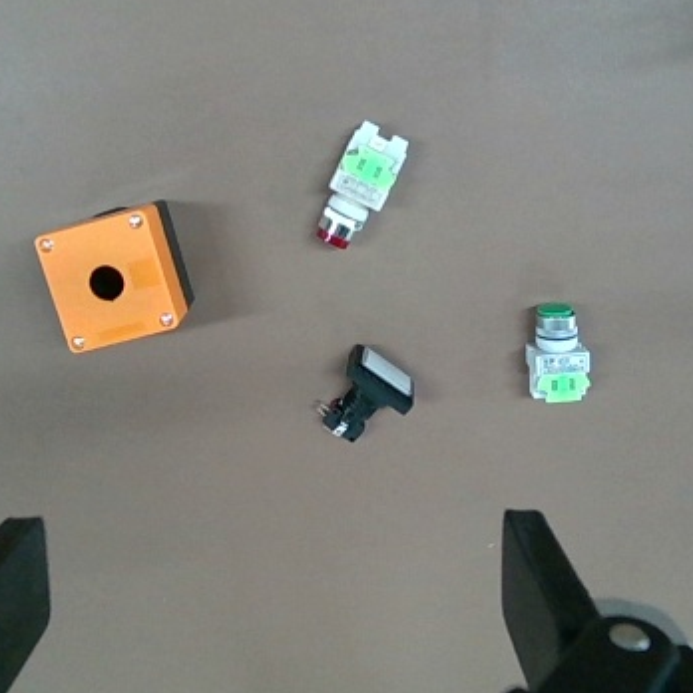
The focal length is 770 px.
- With 25 inches more along my pointing direction, would I still be short of the orange box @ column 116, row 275?
- no
- Teleop check: in the wrist view, should I jog up or down to line up with the orange box, and how far? Reply in plain English.
- Estimate: 0.4 inches up.
- Give me the side offset to the orange box, measured from the fingertips. Reply in plain English.
- About 4.9 inches left.
